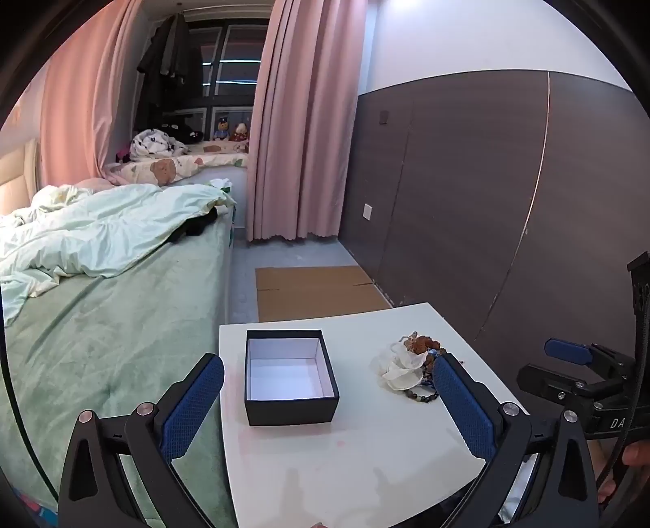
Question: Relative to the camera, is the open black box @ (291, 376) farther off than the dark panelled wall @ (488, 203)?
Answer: nope

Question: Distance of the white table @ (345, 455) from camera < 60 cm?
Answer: yep

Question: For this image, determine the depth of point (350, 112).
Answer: 144.4 cm

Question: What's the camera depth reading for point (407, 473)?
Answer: 21.9 cm

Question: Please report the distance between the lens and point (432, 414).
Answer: 29.6 cm

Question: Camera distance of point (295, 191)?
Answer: 158.9 cm

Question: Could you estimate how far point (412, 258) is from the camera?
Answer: 111.6 cm

